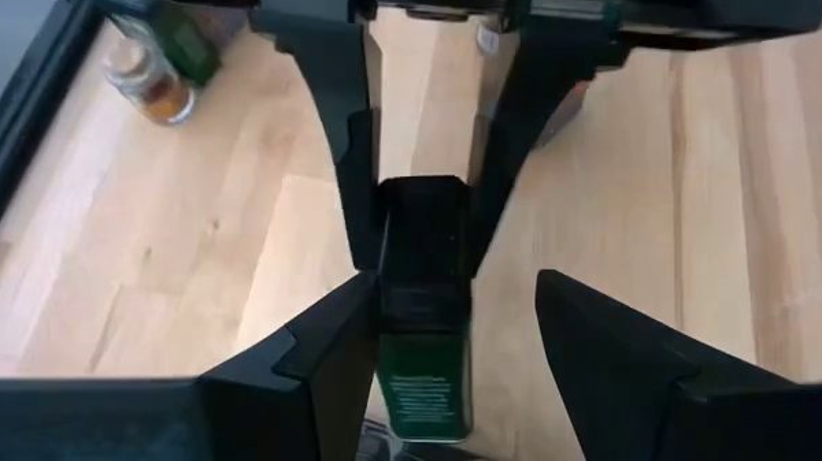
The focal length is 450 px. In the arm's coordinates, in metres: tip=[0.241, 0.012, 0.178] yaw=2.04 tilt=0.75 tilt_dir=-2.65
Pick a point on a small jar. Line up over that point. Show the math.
Small jar: at (139, 70)
Spot straight below the gripper: (454, 301)
Error right in the image: about -0.206 m
Error up in the image: about 0.193 m
Image right, in the arm's axes = (cos(yaw), sin(yaw)) = (cos(2.04), sin(2.04)) = (-0.452, 0.892)
Image up, in the arm's axes = (-sin(yaw), cos(yaw)) = (-0.892, -0.452)
Move = error right * image right + error up * image up = -0.206 * (-0.452, 0.892) + 0.193 * (-0.892, -0.452) = (-0.079, -0.271) m
New position = tip + move = (0.241, 0.012) + (-0.079, -0.271) = (0.162, -0.259) m
Distance to move = sqrt((-0.079)^2 + (-0.271)^2) = 0.282 m
Lined up before the move (within 0.02 m)? 0.282 >= 0.02, so no
